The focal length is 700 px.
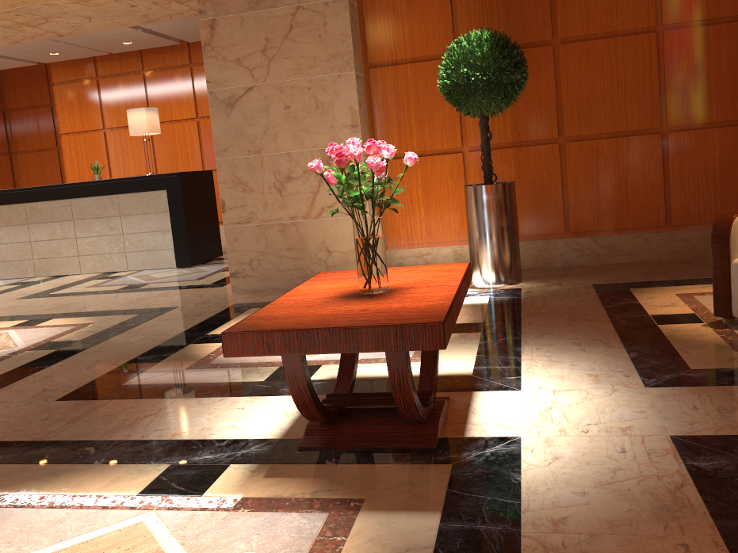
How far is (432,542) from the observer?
1.93 metres

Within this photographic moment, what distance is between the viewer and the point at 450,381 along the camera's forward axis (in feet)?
10.7

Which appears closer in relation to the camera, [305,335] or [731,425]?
[305,335]

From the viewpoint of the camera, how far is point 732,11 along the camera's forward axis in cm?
536

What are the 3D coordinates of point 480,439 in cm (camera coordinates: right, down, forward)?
(41, 59, 257)

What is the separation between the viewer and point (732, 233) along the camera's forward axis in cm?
361

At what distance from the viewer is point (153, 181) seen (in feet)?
27.3

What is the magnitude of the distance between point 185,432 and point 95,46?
311 inches

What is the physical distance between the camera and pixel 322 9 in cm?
570

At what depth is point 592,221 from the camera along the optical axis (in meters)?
5.86

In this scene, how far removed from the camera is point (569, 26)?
5625 millimetres

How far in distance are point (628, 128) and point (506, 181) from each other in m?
1.12

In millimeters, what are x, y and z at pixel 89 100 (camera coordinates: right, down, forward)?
(-4352, -2750, 10840)

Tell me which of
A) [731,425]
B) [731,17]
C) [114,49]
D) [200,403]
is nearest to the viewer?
[731,425]

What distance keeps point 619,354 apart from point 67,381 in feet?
9.57

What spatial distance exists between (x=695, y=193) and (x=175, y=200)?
561 cm

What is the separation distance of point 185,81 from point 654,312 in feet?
27.4

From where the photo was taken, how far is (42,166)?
42.9ft

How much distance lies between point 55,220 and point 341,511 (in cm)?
779

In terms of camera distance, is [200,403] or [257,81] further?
[257,81]

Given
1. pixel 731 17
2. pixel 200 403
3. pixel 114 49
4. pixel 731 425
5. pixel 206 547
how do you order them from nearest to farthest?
pixel 206 547 < pixel 731 425 < pixel 200 403 < pixel 731 17 < pixel 114 49

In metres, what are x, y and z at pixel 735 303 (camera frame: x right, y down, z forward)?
(1.90, 0.14, 3.65)

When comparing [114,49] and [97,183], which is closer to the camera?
[97,183]
